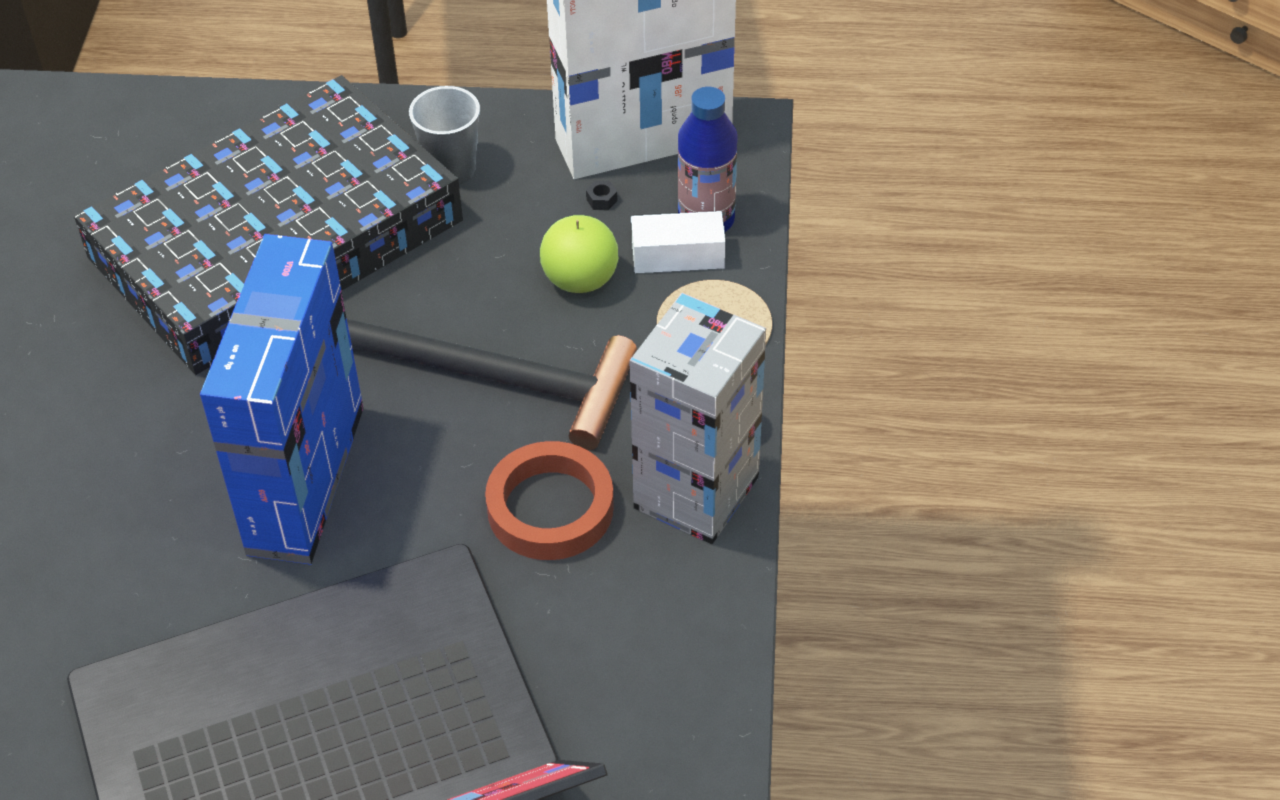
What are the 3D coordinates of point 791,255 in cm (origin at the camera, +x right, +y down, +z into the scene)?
(22.5, -21.5, 298.2)

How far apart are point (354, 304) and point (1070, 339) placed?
136.4 cm

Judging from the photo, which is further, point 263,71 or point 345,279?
point 263,71

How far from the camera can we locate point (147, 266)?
5.838ft

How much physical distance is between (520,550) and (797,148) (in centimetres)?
161.4

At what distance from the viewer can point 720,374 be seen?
4.967 feet

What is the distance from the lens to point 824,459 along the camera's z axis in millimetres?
2737

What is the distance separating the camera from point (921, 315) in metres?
2.902

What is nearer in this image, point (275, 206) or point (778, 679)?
point (275, 206)

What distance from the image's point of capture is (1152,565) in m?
2.617

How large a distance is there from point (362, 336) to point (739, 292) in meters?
0.342

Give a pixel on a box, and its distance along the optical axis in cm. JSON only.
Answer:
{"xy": [284, 398], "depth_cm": 150.9}

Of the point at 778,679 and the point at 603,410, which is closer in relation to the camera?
the point at 603,410

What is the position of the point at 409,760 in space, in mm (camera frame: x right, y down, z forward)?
(-173, 271, 1508)

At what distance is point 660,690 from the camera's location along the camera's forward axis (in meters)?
1.559

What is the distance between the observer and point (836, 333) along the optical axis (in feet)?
9.456

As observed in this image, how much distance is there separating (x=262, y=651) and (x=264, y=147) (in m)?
0.531

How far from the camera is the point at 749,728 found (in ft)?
5.041
